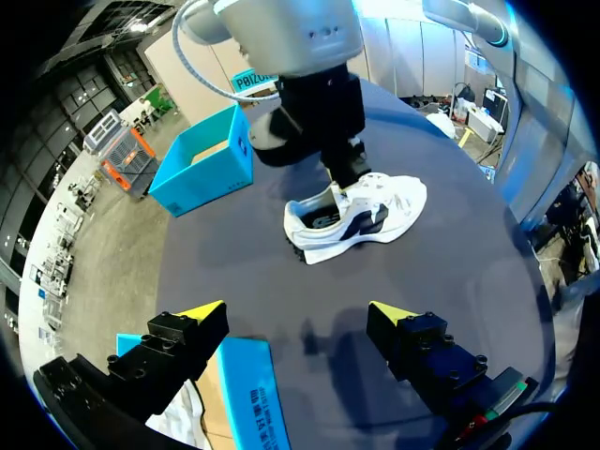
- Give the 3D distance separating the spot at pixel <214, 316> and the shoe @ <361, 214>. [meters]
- about 0.26 m
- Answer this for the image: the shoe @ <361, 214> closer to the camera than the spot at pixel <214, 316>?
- no
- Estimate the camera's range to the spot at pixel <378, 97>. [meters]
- about 0.66 m
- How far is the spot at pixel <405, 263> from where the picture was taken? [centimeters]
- about 32 cm
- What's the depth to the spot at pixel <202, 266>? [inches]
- about 17 in
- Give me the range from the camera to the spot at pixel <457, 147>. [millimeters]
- about 418 mm
